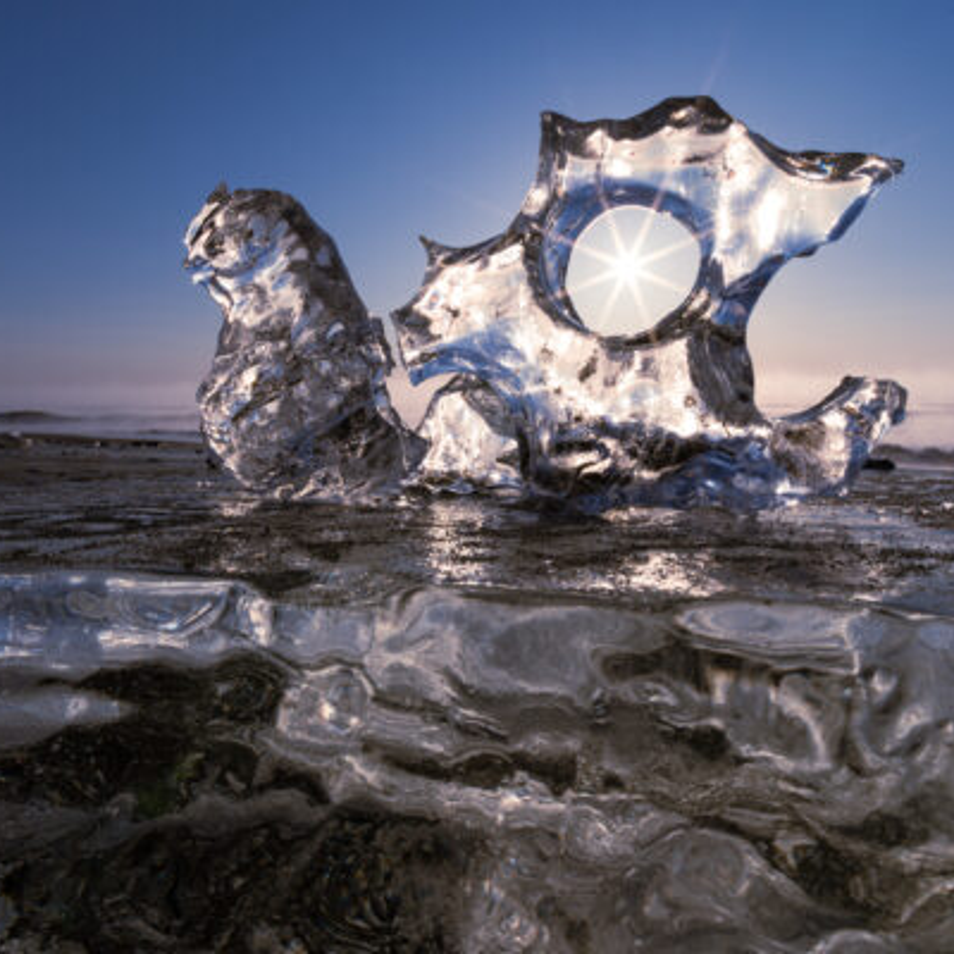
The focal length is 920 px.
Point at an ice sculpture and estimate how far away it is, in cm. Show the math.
Location: (537, 335)
Edge pixels: (208, 385), (895, 385)
Apparent size = 895 - 208 = 687 px
Physical size ≈ 48.0 cm
Depth = focal length × physical size / apparent size = 920 × 48.0 / 687 = 64.3 cm
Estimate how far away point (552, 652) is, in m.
0.343
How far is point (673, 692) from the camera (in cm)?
33.2
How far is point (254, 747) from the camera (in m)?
0.356
